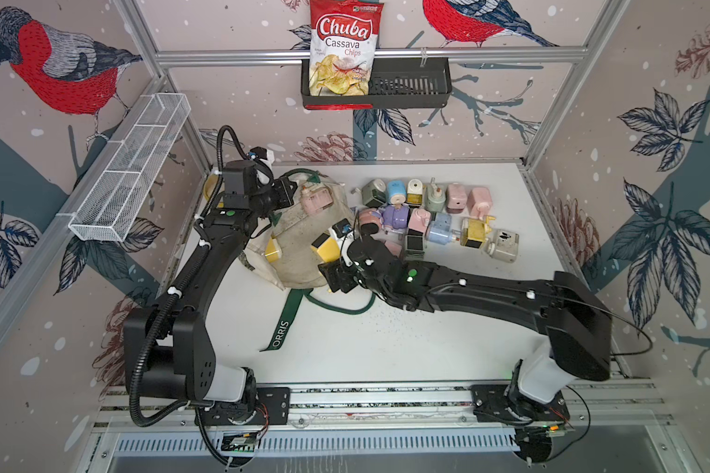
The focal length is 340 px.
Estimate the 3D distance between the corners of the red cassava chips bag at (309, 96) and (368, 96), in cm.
15.8
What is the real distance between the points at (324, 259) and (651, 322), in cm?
75.8
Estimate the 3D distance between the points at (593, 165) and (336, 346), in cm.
85.1
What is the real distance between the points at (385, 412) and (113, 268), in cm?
71.0
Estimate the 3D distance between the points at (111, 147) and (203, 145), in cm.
44.1
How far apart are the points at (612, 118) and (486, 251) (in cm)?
47.1
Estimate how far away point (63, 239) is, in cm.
61.8
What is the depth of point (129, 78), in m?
0.875
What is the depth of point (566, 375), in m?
0.483
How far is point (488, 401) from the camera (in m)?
0.744
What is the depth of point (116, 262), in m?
0.817
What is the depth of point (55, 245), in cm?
60.5
